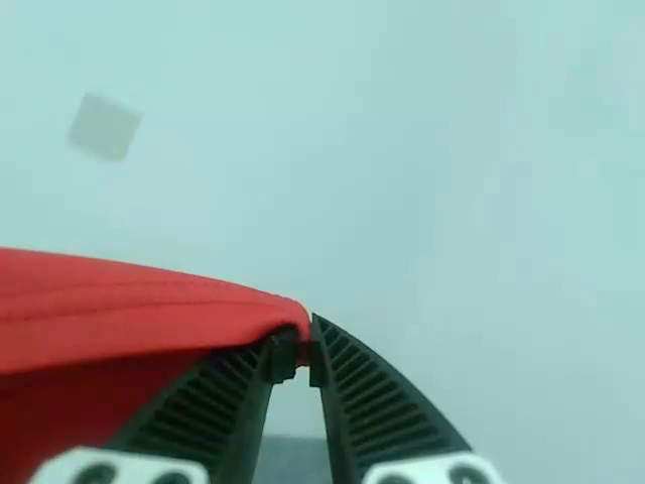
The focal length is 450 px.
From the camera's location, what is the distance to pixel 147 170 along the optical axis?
52.7cm

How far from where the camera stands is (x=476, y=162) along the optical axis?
1.821 feet

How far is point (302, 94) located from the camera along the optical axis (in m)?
0.535

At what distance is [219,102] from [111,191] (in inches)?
6.27

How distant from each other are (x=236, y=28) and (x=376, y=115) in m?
0.187

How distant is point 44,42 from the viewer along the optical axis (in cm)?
46.5

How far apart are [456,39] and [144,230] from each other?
42.4 cm

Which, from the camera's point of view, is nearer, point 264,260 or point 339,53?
point 339,53

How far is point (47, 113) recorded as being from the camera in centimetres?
48.0

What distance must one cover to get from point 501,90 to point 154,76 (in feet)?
1.314

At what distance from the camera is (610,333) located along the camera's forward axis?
0.600m

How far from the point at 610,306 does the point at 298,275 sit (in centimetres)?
40.5

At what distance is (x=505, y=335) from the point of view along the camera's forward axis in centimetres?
61.3

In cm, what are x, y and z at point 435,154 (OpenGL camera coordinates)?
(12.6, 10.7, -55.4)

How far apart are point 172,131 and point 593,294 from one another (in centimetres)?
55.8

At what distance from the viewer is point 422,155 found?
1.819 ft

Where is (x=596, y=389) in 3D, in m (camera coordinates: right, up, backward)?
(0.363, -0.202, -0.627)

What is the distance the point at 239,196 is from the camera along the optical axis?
562 mm

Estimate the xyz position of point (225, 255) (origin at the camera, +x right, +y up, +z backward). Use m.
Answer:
(-0.136, -0.016, -0.577)
